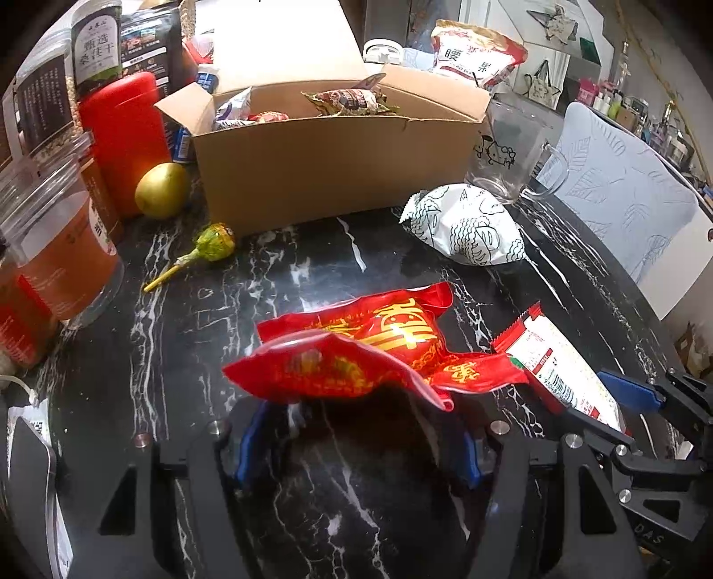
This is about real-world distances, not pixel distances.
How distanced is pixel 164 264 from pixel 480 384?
0.218 m

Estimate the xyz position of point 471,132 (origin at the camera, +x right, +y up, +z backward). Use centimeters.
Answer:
(10.3, 14.9, -19.3)

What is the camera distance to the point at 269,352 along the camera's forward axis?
7.6 centimetres

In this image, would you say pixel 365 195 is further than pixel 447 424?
Yes

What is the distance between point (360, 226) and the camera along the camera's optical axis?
0.692 feet

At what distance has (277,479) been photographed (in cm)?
9.9

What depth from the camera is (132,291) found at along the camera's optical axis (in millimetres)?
155

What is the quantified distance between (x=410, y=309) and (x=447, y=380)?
0.119ft

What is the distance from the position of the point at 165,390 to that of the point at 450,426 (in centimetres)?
14.0

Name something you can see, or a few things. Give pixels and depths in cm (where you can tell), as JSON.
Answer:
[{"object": "red canister", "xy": [119, 130]}, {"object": "black marble table", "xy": [276, 284], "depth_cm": 16.8}, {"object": "open cardboard box", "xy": [329, 155], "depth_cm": 16.7}, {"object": "cushioned chair", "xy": [623, 191]}, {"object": "glass mug", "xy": [513, 151]}, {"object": "green lollipop", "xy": [210, 244], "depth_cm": 16.2}]

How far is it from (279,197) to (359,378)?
0.149 meters

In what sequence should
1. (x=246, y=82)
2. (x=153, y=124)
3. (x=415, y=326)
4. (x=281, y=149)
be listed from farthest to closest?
(x=246, y=82)
(x=153, y=124)
(x=281, y=149)
(x=415, y=326)

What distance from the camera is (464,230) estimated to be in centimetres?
16.9

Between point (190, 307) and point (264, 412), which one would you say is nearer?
point (264, 412)

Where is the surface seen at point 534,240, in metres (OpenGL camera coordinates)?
(0.182, 0.062, -0.229)

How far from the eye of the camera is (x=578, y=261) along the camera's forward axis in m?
0.219

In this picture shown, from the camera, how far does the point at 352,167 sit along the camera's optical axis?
18.2 cm

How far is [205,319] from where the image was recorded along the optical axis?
14.8 centimetres
